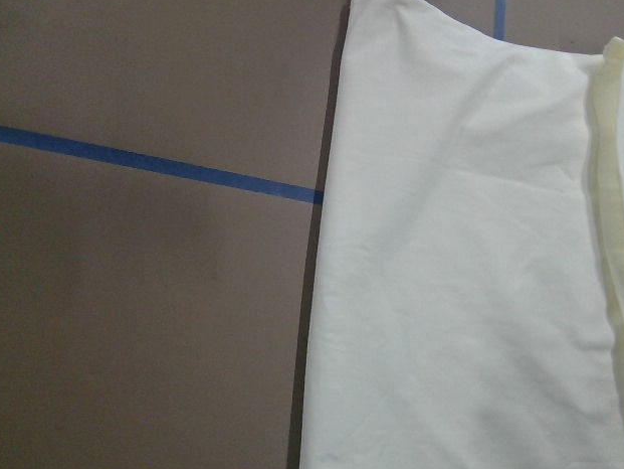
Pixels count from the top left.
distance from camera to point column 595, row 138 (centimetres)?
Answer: 39.5
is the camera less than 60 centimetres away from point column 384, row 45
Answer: Yes.
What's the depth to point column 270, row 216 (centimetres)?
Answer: 31.6
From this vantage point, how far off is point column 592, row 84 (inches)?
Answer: 16.1
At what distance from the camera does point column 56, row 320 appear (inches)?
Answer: 10.8
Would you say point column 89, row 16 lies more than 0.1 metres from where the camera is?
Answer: Yes.
